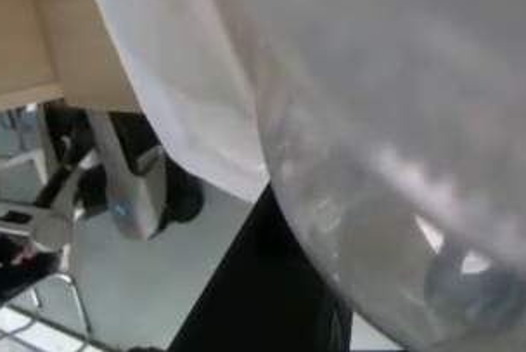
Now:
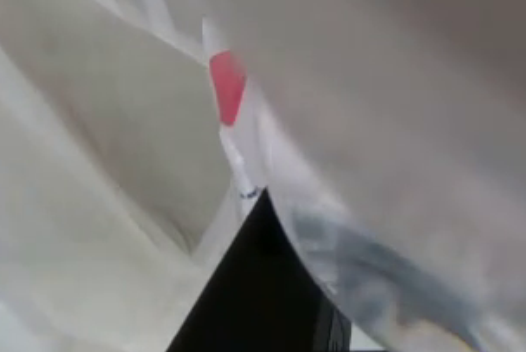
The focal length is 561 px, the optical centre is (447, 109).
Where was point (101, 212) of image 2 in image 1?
[233, 78]
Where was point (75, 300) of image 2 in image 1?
[206, 116]
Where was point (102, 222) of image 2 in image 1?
[232, 83]
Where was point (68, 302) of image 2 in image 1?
[202, 115]
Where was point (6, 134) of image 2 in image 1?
[196, 19]
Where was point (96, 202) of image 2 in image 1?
[232, 71]
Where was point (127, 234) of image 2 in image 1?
[243, 95]
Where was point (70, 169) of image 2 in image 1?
[223, 48]
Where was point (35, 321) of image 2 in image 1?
[184, 117]
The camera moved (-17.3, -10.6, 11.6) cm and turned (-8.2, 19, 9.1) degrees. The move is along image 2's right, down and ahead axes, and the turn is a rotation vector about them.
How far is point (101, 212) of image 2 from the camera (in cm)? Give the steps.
Same point in image 1: (233, 78)
Lens distortion: small
Without the rotation = (233, 78) rotated by (8.2, -19, -9.1) degrees = (-38, 40)
Shift in y = 40 - 212 = -172 px
Pixels from centre = 40 - 109 = -69 px
Depth = (focal length * move down - pixels from centre * move ahead) / shift = (561 * (-10.6) - (-69) * 11.6) / (-172) = (-5946.6 - (-800.4)) / (-172) = -5146.2 / (-172) = 29.9 cm
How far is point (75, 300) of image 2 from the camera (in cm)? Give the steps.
Same point in image 1: (206, 116)
Lens distortion: too large to triangulate
Depth ~ 27.5 cm
